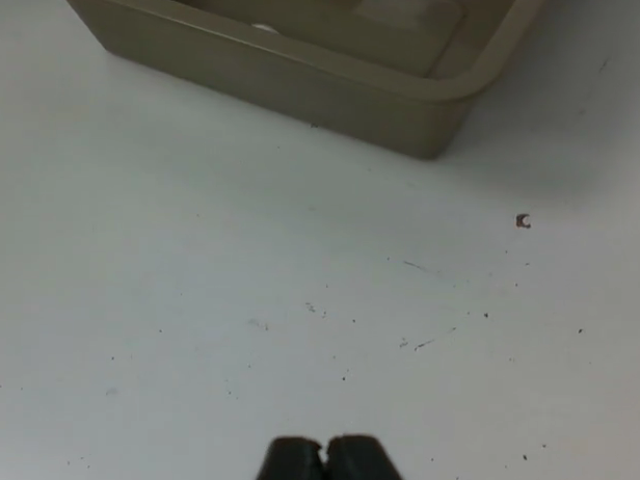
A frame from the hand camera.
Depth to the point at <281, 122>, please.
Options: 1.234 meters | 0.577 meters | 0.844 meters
0.577 meters
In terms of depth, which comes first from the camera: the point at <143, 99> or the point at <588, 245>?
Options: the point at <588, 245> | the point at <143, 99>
the point at <588, 245>
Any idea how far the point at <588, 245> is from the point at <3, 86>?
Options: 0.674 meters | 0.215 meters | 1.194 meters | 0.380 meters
0.380 meters
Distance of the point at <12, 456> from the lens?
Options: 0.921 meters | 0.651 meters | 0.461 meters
0.461 meters
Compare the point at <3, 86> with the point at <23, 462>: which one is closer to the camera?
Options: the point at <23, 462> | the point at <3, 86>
the point at <23, 462>
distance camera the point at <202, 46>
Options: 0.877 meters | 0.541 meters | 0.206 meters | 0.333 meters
0.541 meters
